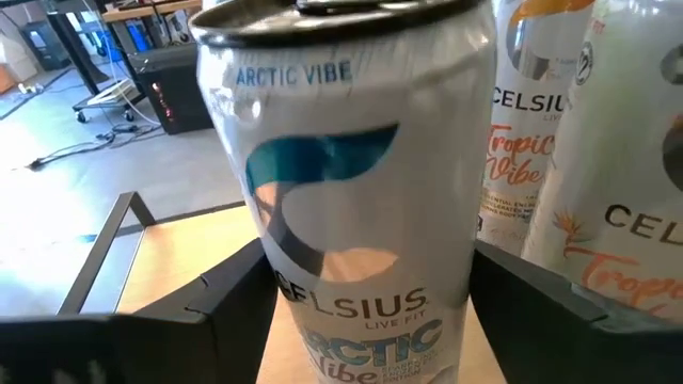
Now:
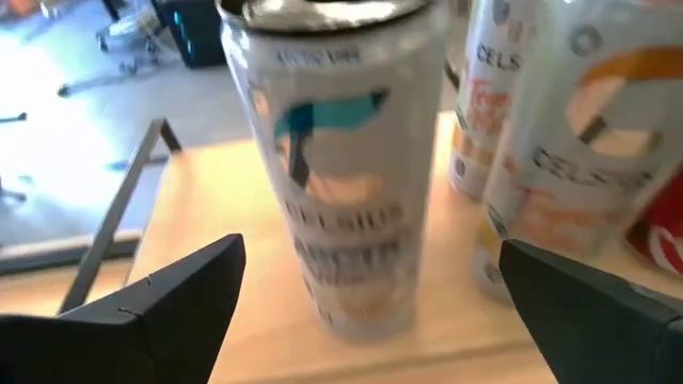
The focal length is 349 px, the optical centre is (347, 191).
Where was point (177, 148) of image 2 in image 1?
[150, 223]
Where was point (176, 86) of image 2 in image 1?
[155, 153]
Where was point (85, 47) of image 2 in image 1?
[62, 121]
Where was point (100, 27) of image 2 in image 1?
[79, 101]
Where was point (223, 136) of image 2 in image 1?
[204, 198]
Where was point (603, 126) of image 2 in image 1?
out of view
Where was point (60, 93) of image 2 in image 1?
[32, 168]
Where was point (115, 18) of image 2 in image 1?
[95, 93]
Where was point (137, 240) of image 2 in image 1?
hidden
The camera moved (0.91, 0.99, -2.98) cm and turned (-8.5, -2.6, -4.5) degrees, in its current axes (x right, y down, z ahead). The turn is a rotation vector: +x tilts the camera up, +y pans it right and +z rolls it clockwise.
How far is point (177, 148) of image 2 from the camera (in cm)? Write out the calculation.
Match in image 1: (150, 223)
Lens distortion: small
Corrected for the turn = (150, 223) rotated by (8.5, 2.6, 4.5) degrees = (170, 156)
Disparity in y = 156 - 148 = 8 px, too small to triangulate
Depth: about 29.8 cm
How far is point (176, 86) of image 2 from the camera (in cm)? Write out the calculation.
Match in image 1: (155, 153)
Lens distortion: small
Corrected for the turn = (155, 153) rotated by (8.5, 2.6, 4.5) degrees = (175, 86)
Disparity in x = 175 - 176 = -1 px, too small to triangulate
Depth: about 253.1 cm
